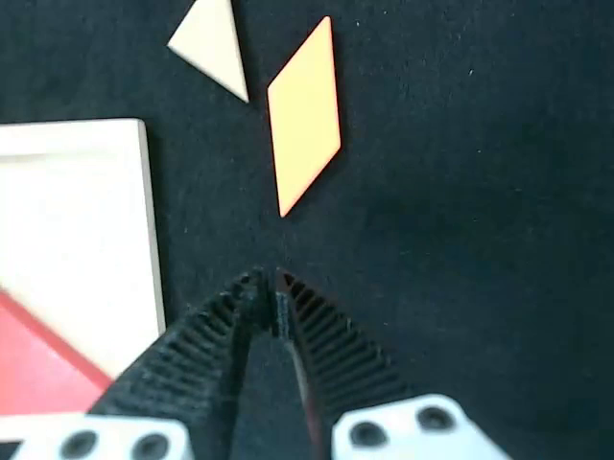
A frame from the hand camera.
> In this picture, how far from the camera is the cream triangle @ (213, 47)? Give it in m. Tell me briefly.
Relative to the camera, the cream triangle @ (213, 47) sits at a depth of 0.163 meters.
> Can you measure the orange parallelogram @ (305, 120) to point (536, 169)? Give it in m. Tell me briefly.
Between the orange parallelogram @ (305, 120) and point (536, 169), the distance is 0.095 meters.
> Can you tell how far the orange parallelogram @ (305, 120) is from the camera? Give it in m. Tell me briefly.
From where the picture was taken, the orange parallelogram @ (305, 120) is about 0.169 meters away.
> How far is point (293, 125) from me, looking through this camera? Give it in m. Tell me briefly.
The distance from the camera to point (293, 125) is 0.169 meters.
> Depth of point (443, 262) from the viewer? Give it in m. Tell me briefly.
The range from the camera to point (443, 262) is 0.178 meters.
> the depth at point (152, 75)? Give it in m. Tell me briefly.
From the viewpoint of this photo, point (152, 75) is 0.169 meters away.
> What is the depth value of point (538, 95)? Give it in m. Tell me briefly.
Point (538, 95) lies at roughly 0.173 meters from the camera.
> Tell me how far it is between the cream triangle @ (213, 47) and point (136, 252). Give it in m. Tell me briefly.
Measured point to point, the cream triangle @ (213, 47) and point (136, 252) are 0.084 meters apart.
